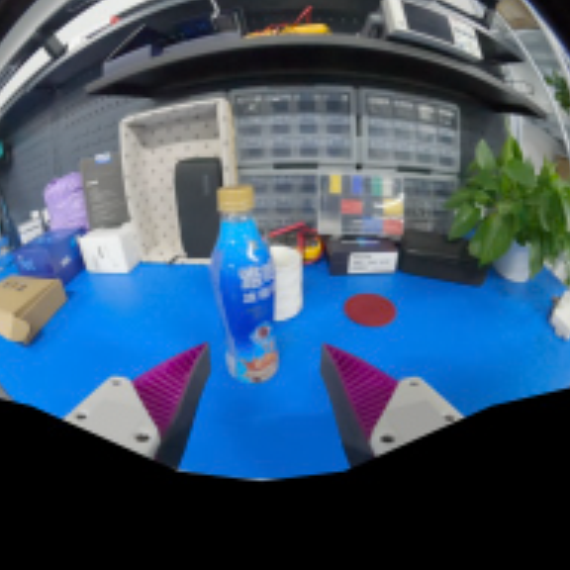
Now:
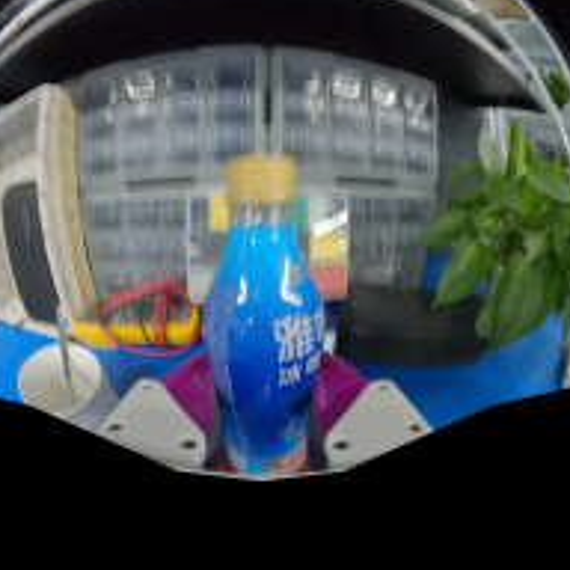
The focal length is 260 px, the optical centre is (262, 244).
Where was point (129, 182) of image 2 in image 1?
[274, 163]
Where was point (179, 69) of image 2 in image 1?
[303, 96]
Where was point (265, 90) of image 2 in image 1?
[356, 113]
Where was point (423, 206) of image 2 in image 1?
[449, 185]
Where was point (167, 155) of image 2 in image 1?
[299, 148]
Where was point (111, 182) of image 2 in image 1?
[260, 162]
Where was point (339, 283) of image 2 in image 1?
[398, 229]
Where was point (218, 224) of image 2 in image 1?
[334, 190]
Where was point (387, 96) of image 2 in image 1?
[427, 116]
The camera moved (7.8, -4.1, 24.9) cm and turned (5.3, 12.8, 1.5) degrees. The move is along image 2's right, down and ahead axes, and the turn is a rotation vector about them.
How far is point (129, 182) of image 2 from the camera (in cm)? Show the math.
In image 1: (274, 163)
Lens distortion: too large to triangulate
Estimated depth ≈ 31.2 cm
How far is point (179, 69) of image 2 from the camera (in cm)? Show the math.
In image 1: (303, 96)
Lens distortion: too large to triangulate
Estimated depth ≈ 26.9 cm
